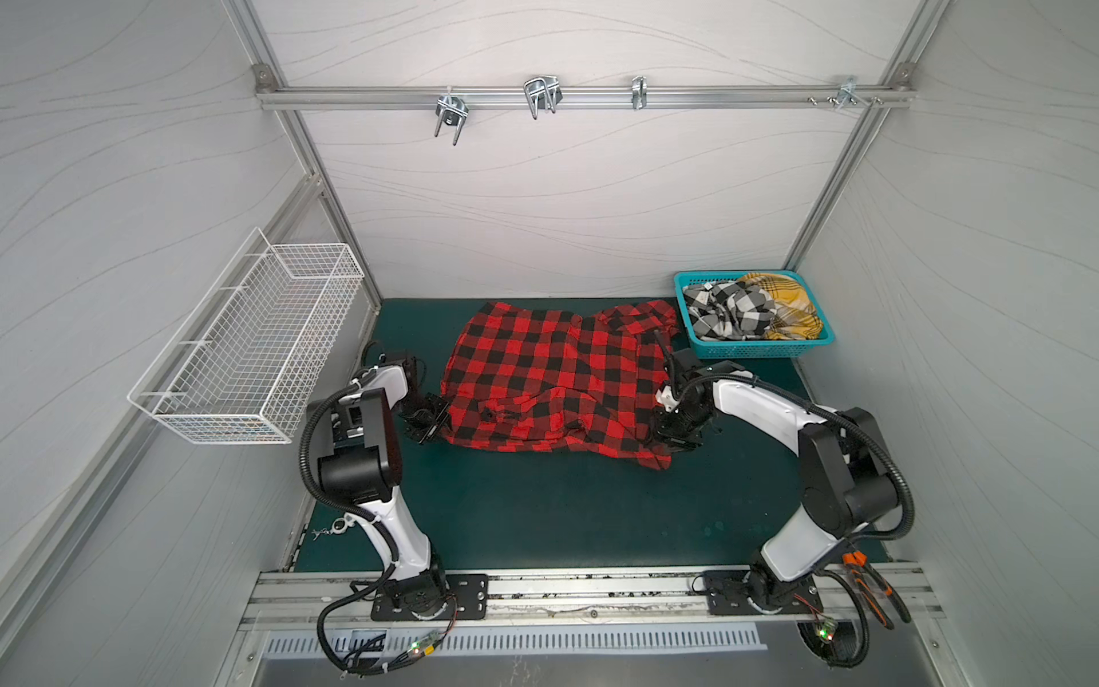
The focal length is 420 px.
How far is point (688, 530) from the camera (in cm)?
82.9
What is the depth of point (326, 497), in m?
0.509
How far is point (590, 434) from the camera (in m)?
0.927
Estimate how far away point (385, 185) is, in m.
0.993
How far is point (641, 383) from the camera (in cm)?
104.2
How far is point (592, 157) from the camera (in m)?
0.938
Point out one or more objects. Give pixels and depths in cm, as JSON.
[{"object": "white wire basket", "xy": [246, 360], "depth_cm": 70.1}, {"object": "aluminium cross rail", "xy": [265, 97], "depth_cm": 78.7}, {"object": "teal plastic basket", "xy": [683, 280], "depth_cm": 117.9}, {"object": "black white plaid shirt", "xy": [717, 310], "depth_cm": 112.6}]
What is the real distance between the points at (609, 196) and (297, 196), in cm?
69.1
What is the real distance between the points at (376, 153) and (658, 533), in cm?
100.8
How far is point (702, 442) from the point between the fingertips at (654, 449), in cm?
11.2
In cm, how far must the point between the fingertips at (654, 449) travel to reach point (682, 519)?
14.6
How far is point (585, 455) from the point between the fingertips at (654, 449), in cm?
15.1
